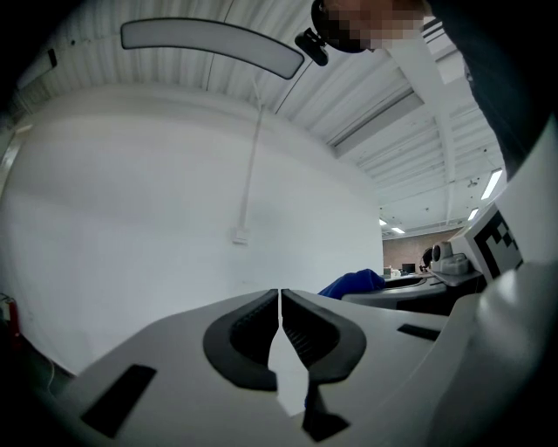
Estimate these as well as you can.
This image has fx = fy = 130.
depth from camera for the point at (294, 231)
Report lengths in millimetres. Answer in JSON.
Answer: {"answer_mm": 908}
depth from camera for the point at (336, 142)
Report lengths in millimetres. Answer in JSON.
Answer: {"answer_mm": 1370}
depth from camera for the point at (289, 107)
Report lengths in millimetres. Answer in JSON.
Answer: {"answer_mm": 1027}
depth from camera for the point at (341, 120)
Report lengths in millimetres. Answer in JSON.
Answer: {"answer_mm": 1080}
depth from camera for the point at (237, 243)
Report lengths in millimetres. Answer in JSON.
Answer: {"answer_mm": 718}
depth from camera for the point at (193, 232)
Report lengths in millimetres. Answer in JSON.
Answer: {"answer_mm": 615}
